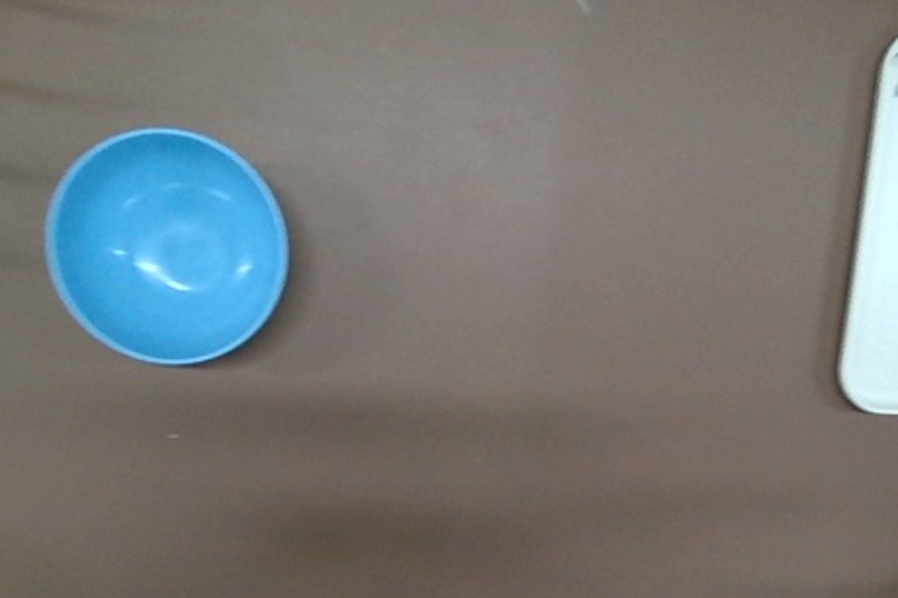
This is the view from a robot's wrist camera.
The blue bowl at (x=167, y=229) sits 47 centimetres from the camera.
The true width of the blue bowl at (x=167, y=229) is 14 centimetres.
